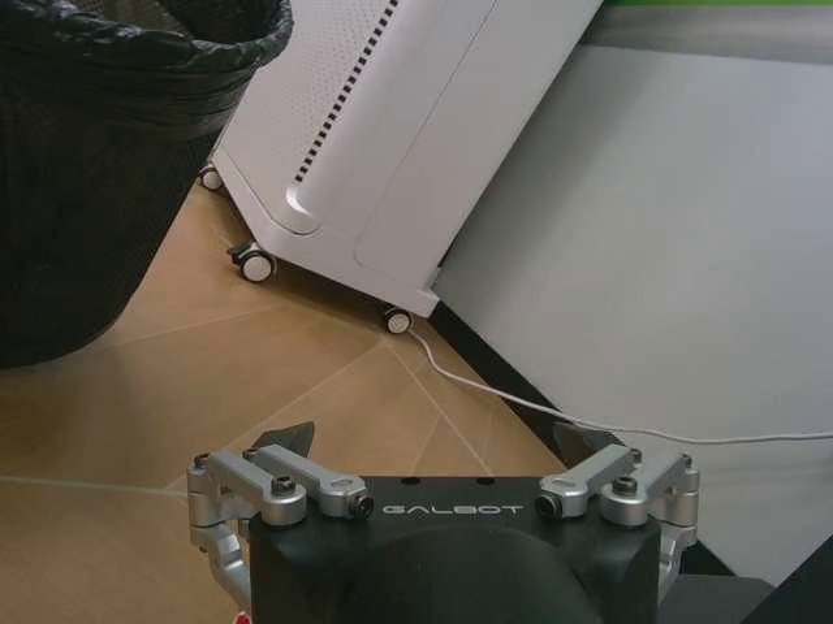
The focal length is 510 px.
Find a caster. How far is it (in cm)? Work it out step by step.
Pixel: (255, 263)
Edge pixels: (243, 244), (266, 279)
Apparent span = √((266 − 243)² + (279 − 244)²) = 42 px
Real span ≈ 6.0 cm
Depth = focal length × real span ÷ apparent span = 510 × 6.0 ÷ 42 = 72.9 cm
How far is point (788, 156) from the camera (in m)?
0.71
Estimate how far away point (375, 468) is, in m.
0.51
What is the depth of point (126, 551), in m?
0.28
